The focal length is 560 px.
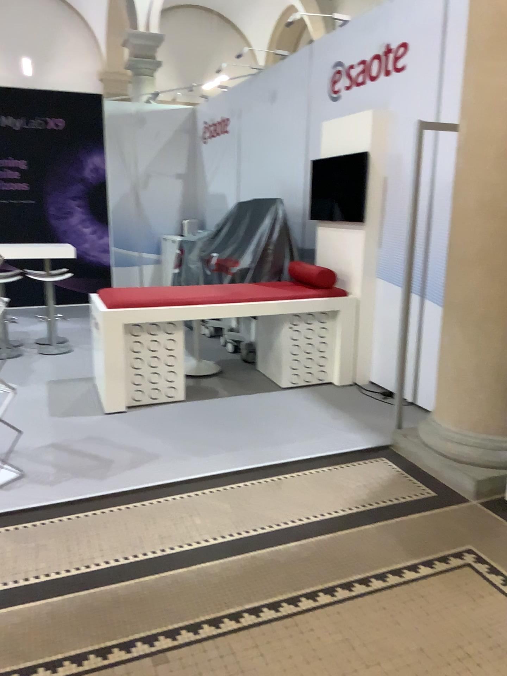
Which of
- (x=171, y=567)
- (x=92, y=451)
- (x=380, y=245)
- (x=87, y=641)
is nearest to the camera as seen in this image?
(x=87, y=641)

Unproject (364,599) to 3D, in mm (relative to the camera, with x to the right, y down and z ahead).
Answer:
(430, 1033, 2154)

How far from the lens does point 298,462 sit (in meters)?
3.30

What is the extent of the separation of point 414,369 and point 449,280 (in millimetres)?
687

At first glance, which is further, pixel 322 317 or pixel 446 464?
pixel 322 317

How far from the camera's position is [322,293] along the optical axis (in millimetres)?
4523

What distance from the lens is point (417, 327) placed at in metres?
3.53

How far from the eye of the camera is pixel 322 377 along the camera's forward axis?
4730 millimetres

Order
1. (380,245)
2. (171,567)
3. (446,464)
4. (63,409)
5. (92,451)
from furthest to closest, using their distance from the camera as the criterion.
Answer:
1. (380,245)
2. (63,409)
3. (92,451)
4. (446,464)
5. (171,567)

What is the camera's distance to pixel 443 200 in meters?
3.71

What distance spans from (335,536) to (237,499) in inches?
21.6

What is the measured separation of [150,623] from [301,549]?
2.44ft

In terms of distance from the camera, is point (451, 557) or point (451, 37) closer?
point (451, 557)

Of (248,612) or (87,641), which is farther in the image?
(248,612)

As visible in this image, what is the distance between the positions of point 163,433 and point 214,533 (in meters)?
1.22

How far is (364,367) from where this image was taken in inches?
186

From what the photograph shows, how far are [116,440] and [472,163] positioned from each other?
2601mm

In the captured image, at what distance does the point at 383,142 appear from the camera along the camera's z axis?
4.25 metres

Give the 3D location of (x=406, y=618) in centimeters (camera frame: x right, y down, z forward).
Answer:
(57, 106, 206)

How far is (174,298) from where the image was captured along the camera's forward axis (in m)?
4.30

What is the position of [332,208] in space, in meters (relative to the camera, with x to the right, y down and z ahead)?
(0.66, -1.00, 4.61)

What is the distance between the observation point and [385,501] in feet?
9.37

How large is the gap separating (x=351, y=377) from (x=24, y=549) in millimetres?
3038
